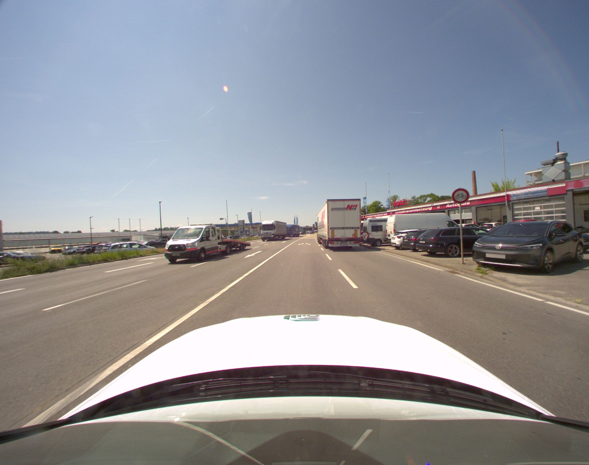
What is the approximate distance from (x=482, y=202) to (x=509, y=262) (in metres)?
27.2

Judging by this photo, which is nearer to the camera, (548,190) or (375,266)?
(375,266)

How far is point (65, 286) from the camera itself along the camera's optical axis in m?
7.41

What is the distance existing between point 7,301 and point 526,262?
1478 cm

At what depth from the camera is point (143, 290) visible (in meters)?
6.22

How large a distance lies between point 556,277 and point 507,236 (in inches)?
76.4

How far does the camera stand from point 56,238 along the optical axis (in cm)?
7066

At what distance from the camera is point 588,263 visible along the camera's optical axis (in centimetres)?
771

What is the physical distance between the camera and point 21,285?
7.97 meters

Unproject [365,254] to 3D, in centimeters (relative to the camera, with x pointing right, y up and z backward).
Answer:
(413, -145, -1362)

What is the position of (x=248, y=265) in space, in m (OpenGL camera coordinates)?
(-2.33, -1.58, -10.14)

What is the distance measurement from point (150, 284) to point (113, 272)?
484cm

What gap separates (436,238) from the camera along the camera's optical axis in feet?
35.1

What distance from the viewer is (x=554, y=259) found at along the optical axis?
7177mm

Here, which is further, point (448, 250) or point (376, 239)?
point (376, 239)

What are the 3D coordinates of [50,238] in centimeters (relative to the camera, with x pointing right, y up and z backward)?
(-7852, -218, -6960)

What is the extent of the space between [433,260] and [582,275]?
4.00m

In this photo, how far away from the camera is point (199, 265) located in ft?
36.5

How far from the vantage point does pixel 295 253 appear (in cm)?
1623

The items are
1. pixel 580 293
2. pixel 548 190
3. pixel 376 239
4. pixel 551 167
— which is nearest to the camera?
pixel 580 293

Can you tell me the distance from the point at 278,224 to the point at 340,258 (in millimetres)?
35172

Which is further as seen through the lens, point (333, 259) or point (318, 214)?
point (318, 214)

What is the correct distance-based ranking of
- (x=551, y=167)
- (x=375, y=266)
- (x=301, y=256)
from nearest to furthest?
(x=375, y=266), (x=301, y=256), (x=551, y=167)
